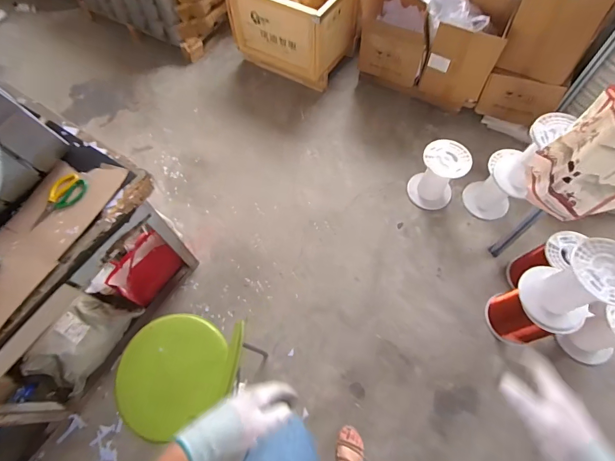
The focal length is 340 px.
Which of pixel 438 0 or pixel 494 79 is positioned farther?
pixel 494 79

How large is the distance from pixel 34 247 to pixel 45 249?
0.110 feet

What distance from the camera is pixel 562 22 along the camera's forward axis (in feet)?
5.196

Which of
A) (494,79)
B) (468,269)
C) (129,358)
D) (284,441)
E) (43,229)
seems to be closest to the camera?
(284,441)

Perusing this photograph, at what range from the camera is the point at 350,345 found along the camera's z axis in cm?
152.4

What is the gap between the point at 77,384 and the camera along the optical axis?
1398mm

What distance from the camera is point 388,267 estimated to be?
1.681 m

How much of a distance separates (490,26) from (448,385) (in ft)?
6.304

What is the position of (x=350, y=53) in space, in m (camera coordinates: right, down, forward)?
(0.288, -1.206, 2.264)

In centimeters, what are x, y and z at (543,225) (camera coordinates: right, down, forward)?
(116.7, -2.8, 173.4)

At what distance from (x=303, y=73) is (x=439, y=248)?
4.498 ft

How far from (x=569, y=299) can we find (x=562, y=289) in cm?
4.5

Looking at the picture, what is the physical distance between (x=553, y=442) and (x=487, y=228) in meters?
1.612

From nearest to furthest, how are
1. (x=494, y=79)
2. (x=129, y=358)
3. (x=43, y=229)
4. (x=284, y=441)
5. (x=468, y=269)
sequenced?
(x=284, y=441), (x=43, y=229), (x=129, y=358), (x=468, y=269), (x=494, y=79)

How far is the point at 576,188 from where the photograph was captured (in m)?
1.110

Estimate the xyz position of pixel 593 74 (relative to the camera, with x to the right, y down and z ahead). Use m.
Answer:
(1.463, -0.803, 1.770)

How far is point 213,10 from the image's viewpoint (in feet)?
7.285

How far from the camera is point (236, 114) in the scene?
217.5 cm

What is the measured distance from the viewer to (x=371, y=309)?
159.4 centimetres

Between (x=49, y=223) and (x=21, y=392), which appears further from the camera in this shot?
(x=21, y=392)

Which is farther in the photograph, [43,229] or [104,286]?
[104,286]

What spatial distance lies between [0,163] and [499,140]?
2300 millimetres

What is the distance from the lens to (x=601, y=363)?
1535 millimetres
